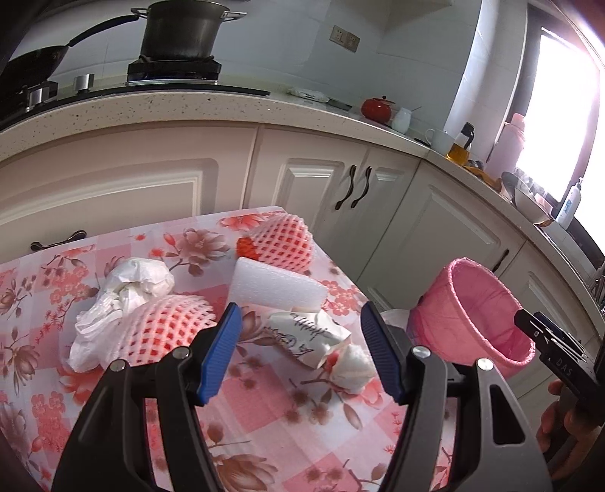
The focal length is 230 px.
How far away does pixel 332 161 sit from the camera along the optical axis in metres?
0.481

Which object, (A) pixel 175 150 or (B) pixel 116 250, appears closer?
(B) pixel 116 250

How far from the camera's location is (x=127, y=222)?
30.0 centimetres

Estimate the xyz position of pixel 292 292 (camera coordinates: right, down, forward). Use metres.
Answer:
(-0.007, 0.039, 0.208)

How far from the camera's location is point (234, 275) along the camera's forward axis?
0.199 metres

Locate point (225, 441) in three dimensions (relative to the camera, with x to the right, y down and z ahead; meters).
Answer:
(-0.063, 0.161, 0.138)

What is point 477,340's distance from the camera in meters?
0.214

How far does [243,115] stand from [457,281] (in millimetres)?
473

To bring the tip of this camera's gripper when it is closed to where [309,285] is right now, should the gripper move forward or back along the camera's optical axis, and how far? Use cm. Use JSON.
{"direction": "forward", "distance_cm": 8.1}

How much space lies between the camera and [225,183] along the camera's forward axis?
1.226ft

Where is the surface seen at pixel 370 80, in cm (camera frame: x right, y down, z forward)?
(36.1, -87.7, 93.7)

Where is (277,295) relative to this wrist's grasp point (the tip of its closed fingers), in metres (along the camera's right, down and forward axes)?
(-0.021, 0.006, 0.076)

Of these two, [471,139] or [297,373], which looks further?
[471,139]

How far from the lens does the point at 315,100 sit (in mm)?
818

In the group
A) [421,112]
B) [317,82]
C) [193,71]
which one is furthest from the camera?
[317,82]

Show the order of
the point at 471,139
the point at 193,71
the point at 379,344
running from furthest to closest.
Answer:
the point at 471,139, the point at 193,71, the point at 379,344

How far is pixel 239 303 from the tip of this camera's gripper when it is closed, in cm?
9.2

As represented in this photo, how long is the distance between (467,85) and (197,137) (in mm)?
1110

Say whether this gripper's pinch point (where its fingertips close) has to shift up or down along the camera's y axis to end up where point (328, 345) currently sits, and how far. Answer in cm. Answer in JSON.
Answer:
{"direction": "down", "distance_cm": 5.2}

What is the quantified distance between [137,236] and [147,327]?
0.715ft

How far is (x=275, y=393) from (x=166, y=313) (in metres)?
0.123

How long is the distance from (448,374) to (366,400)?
0.177m

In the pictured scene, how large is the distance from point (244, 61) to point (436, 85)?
79.5 centimetres

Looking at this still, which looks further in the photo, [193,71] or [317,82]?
[317,82]

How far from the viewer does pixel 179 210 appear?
0.351m

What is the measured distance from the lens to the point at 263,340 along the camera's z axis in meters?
0.230

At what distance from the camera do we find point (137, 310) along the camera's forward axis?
142 mm
